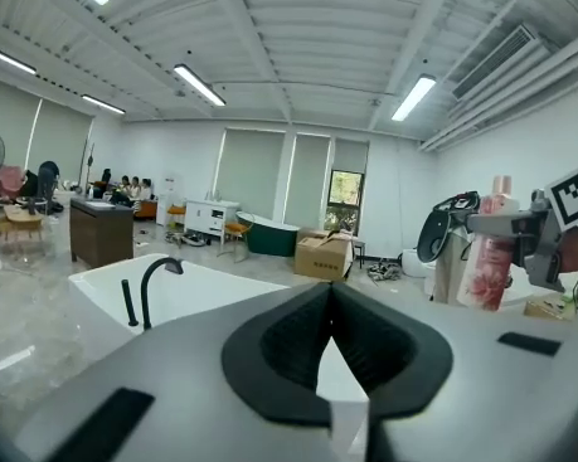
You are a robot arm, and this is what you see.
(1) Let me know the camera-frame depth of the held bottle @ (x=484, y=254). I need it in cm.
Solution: Approximately 15.1 cm
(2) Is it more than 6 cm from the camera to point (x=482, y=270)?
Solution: Yes
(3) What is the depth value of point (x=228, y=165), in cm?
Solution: Approximately 407.5 cm
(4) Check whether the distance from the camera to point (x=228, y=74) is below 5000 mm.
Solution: Yes
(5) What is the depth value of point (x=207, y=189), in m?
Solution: Approximately 4.168 m
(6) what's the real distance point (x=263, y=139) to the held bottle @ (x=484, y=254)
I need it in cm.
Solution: Approximately 430.2 cm
